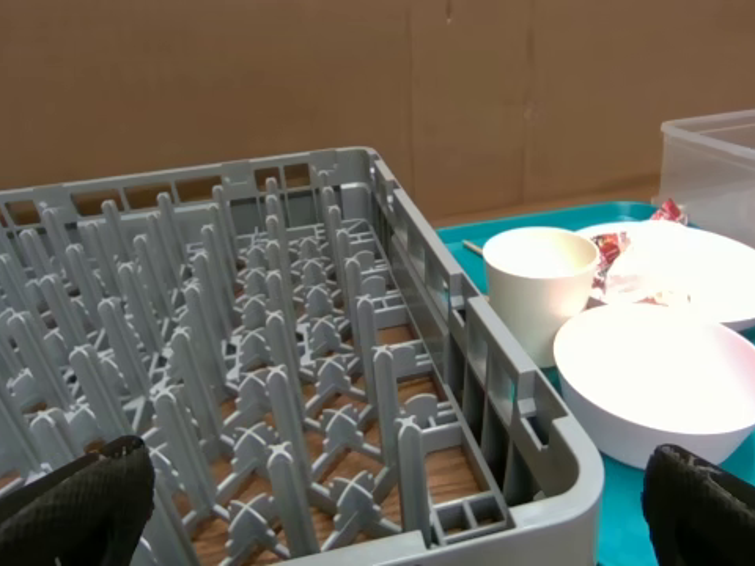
<question>Is the empty bowl at pixel (662, 385) located at the right of the gripper, in this picture? Reply YES or NO.</question>
<answer>YES</answer>
<question>Give me the depth of the empty bowl at pixel (662, 385). No need to be exact.</question>
<answer>Approximately 13 in</answer>
